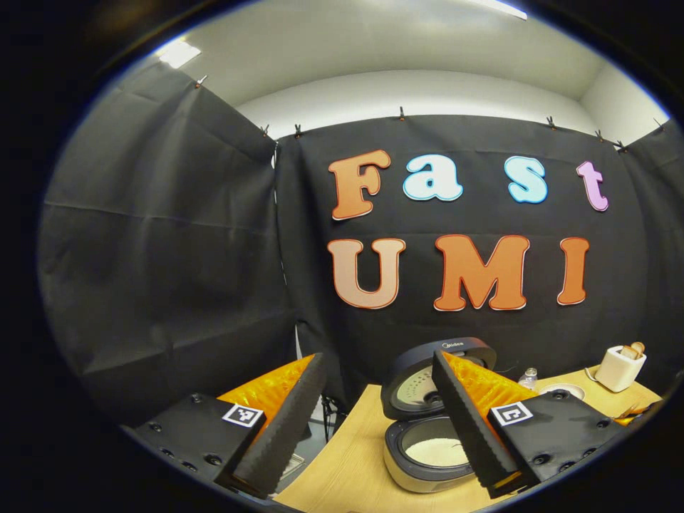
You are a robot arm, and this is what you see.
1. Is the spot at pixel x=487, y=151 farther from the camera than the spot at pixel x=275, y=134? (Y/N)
N
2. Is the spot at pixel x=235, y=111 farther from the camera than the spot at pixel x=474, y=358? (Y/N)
Y
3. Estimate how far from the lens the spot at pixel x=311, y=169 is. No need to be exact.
1020mm
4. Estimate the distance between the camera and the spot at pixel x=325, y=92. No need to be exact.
1044mm
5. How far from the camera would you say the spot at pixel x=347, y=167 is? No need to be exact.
942mm
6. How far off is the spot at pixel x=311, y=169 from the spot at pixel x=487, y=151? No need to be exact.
807mm
